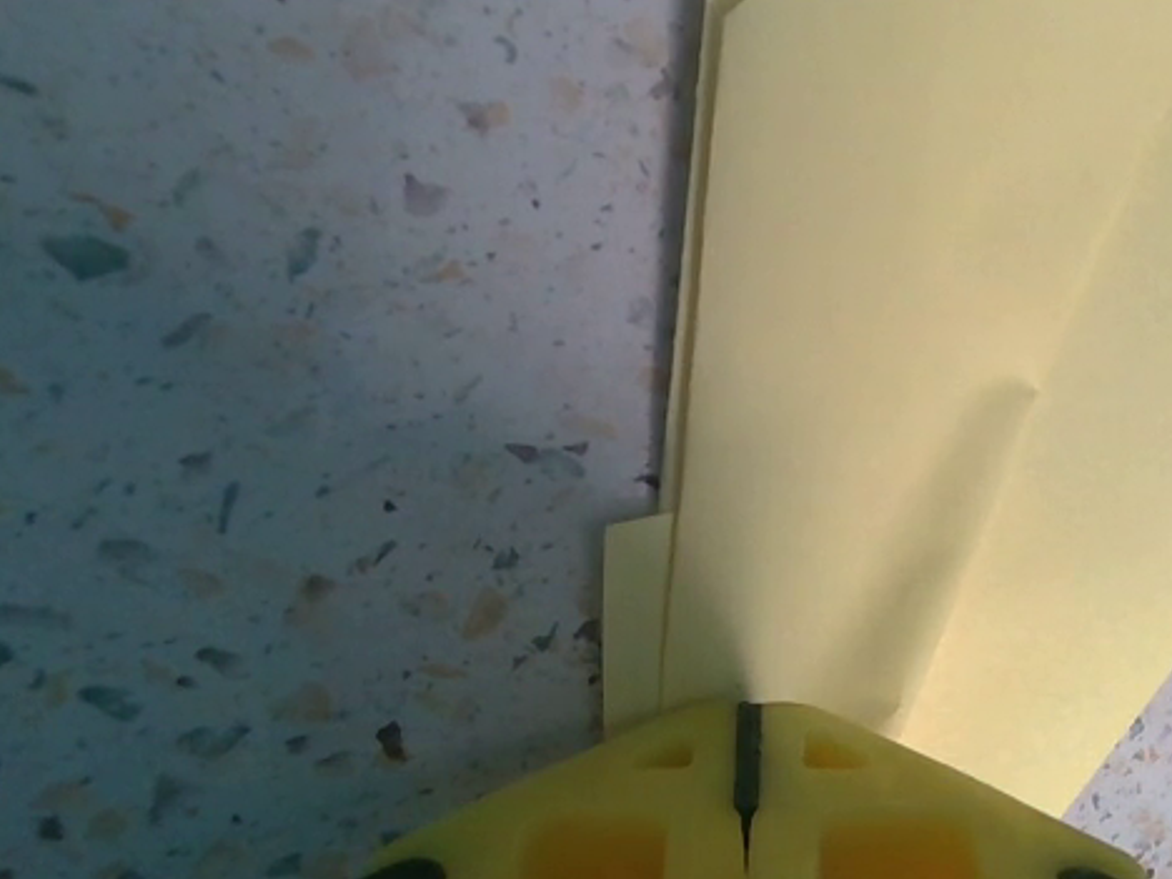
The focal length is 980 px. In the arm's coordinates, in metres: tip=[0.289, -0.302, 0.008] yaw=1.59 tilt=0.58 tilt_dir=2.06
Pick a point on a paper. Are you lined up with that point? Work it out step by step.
Paper: at (1043, 151)
Where the gripper would land: (736, 749)
Error right in the picture ≈ 0.033 m
Error up in the picture ≈ 0.056 m
Picture right, in the arm's axes = (cos(yaw), sin(yaw)) = (cos(1.59), sin(1.59)) = (-0.019, 1.000)
Picture up, in the arm's axes = (-sin(yaw), cos(yaw)) = (-1.000, -0.019)
Move = error right × picture right + error up × picture up = 0.033 × (-0.019, 1.000) + 0.056 × (-1.000, -0.019) = (-0.057, 0.032) m
Goal = tip + move = (0.289, -0.302) + (-0.057, 0.032) = (0.232, -0.270) m
Length of the move = √((-0.057)² + 0.032²) = 0.065 m
Lined up (within 0.02 m)? 0.065 ≥ 0.02, so no
